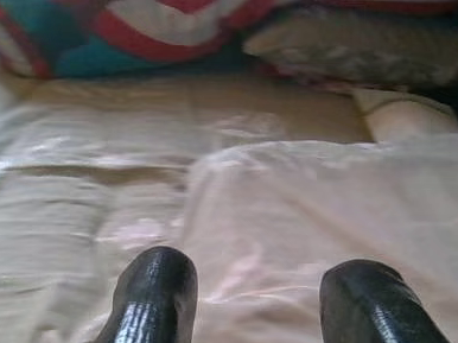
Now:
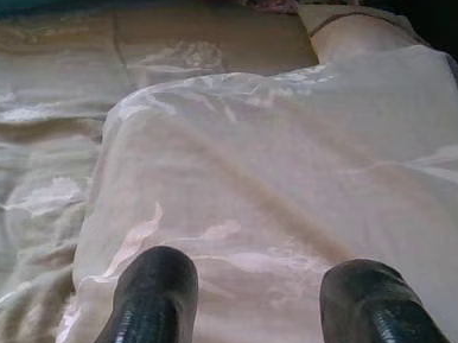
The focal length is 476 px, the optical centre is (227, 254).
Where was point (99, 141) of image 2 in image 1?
[181, 190]
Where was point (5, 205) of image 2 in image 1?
[97, 238]
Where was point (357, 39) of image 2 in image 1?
[409, 121]
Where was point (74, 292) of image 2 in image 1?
hidden
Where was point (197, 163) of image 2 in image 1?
[288, 212]
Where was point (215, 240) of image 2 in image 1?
[311, 276]
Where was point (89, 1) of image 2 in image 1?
[168, 71]
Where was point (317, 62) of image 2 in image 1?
[371, 138]
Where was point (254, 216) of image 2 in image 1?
[343, 260]
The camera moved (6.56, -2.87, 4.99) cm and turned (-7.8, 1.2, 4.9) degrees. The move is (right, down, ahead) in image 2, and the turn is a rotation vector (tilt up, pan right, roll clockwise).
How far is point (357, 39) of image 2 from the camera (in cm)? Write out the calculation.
Same point in image 1: (409, 121)
Lens distortion: small
Corrected for the turn = (409, 121) rotated by (7.8, -1.2, -4.9) degrees = (391, 34)
Parallax in x = 391 − 357 = 34 px
Pixels from centre = 391 − 227 = 164 px
Depth = (focal length × move right − pixels from centre × move ahead) / parallax = (476 × 6.56 − 164 × 4.99) / 34 = (3122.56 − 818.36) / 34 = 2304.2 / 34 = 67.8 cm
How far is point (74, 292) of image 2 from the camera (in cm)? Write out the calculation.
Same point in image 1: hidden, so can't triangulate
Estimated depth ≈ 41.7 cm
